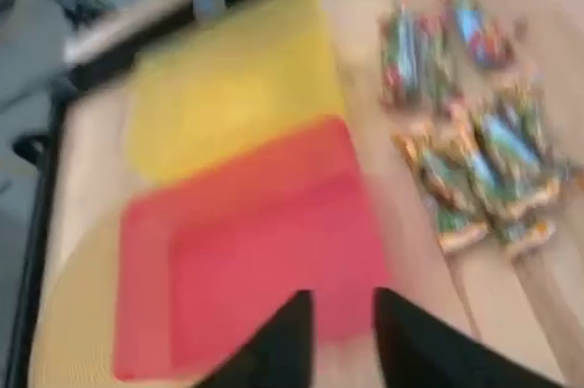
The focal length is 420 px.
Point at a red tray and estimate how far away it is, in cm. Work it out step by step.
Pixel: (258, 231)
Edge pixels: (119, 279), (373, 219)
Size in the image = √((373 − 119)² + (279 − 219)²) = 261 px
True size ≈ 25.0 cm
Distance = focal length × true size ÷ size in the image = 420 × 25.0 ÷ 261 = 40.2 cm
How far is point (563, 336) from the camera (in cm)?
30.4
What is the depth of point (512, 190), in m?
0.334
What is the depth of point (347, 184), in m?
0.427
